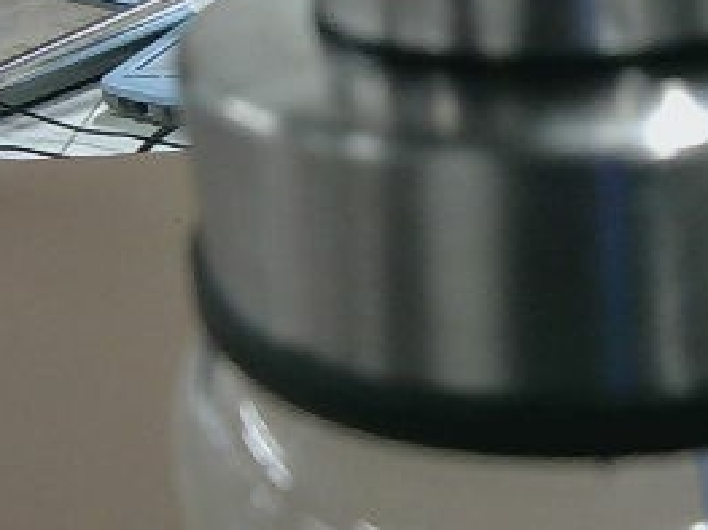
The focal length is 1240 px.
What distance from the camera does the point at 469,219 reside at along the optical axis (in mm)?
287

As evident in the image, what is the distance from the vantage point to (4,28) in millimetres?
1085

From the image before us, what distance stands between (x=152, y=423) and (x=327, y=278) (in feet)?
0.507

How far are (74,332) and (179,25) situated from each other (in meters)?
0.598

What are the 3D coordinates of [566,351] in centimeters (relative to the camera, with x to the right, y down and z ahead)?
(4.9, 2.0, 29.0)

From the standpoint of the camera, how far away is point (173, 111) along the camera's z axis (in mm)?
913

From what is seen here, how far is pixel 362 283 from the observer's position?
0.994 ft

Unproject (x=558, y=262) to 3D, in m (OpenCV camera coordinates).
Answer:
(0.047, 0.000, 0.287)

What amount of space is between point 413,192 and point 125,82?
69.7cm

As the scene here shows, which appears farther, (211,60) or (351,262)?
(211,60)

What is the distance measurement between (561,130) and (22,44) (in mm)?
829

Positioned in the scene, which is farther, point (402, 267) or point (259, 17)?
point (259, 17)

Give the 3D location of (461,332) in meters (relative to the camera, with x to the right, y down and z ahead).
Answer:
(0.025, 0.016, 0.293)

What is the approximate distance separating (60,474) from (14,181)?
0.801 ft

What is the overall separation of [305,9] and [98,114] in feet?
1.945

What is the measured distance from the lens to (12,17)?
1.115 metres

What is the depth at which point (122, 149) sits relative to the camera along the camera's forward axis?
0.884 meters

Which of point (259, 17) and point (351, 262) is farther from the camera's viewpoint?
point (259, 17)

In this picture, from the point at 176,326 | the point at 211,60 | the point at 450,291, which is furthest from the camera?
the point at 176,326

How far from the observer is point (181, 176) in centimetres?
61.5

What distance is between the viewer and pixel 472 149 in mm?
289

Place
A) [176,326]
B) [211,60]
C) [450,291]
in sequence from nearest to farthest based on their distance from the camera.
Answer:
1. [450,291]
2. [211,60]
3. [176,326]

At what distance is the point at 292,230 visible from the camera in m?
0.318
